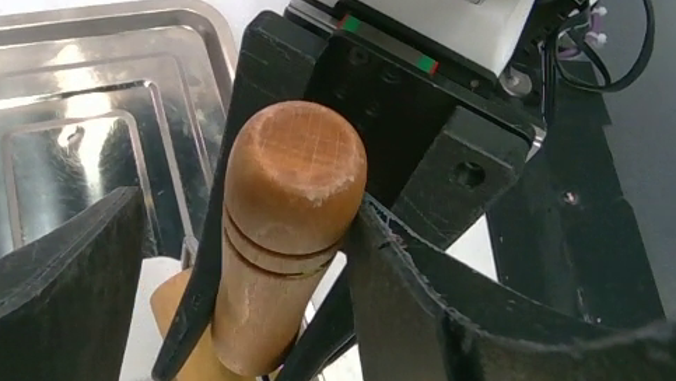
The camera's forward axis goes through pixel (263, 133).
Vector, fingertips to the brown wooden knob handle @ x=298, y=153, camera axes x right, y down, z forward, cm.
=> (1.2, -1.3, -3.5)
